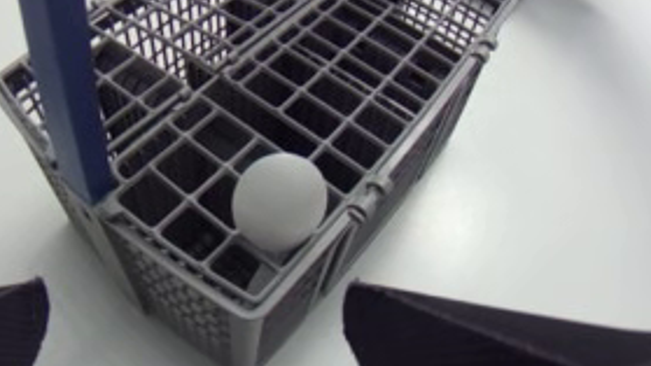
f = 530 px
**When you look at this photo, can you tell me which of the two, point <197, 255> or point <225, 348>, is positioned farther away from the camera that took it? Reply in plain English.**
As for point <197, 255> and point <225, 348>, the farther away is point <225, 348>.

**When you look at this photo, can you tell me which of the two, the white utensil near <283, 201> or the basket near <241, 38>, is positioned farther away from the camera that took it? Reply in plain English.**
As for the white utensil near <283, 201> and the basket near <241, 38>, the farther away is the basket.

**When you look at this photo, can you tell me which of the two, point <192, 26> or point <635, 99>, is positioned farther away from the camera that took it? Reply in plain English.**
As for point <192, 26> and point <635, 99>, the farther away is point <635, 99>.

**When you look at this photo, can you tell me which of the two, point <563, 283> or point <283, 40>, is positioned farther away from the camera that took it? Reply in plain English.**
As for point <563, 283> and point <283, 40>, the farther away is point <563, 283>.

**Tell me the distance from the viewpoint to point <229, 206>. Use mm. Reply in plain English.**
From the lens, point <229, 206> is about 175 mm away.

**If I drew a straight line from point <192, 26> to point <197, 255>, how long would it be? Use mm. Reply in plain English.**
As the crow flies, point <192, 26> to point <197, 255> is 99 mm.

